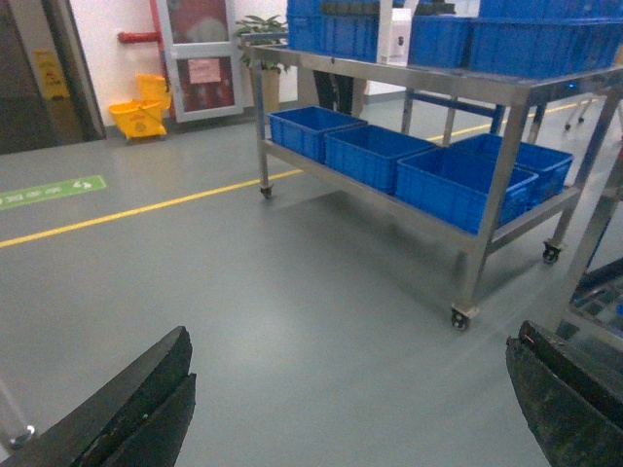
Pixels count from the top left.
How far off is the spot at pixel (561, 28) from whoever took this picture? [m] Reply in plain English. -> The photo places the spot at pixel (561, 28) at a depth of 1.20 m.
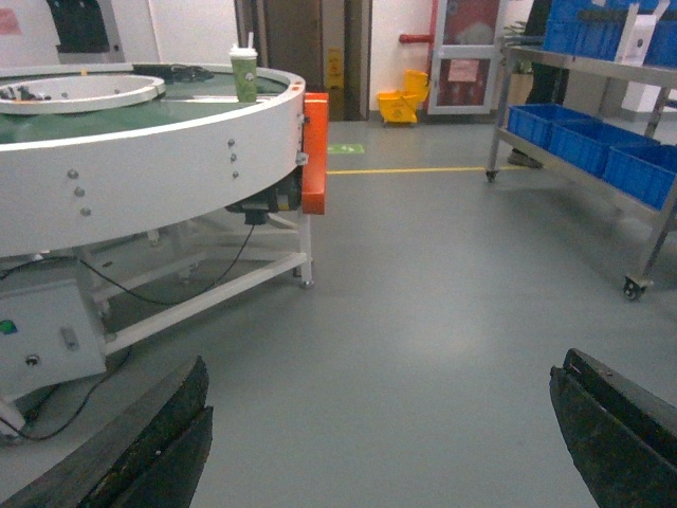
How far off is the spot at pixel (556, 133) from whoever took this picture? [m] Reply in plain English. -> The photo places the spot at pixel (556, 133) at a depth of 2.35 m.
